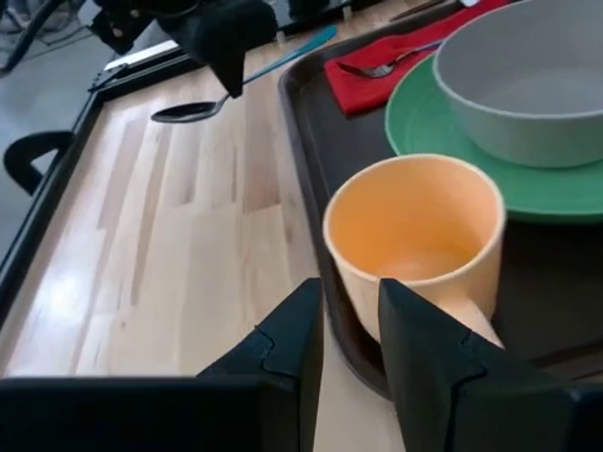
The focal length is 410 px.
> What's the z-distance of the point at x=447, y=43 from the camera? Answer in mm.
329
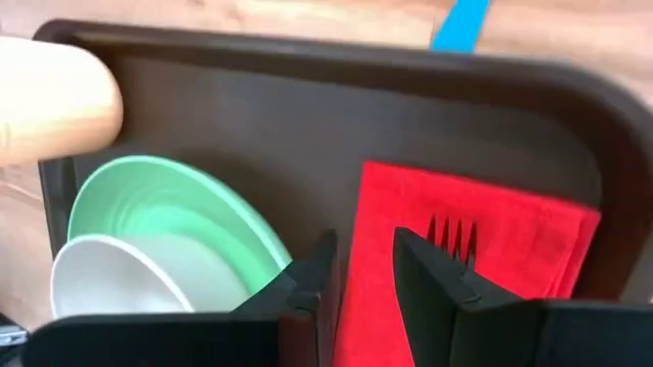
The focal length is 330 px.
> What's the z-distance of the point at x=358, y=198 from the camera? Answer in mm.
197
